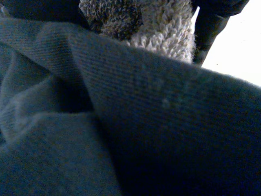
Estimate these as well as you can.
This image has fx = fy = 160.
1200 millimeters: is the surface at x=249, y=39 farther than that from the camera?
No.

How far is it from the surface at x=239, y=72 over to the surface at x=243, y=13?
Around 212 millimeters.

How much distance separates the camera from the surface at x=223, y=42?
Around 530 millimeters.

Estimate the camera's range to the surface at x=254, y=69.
Around 495 millimeters.

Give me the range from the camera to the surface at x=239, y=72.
Around 501 millimeters.

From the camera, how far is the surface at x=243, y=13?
Around 539 millimeters.

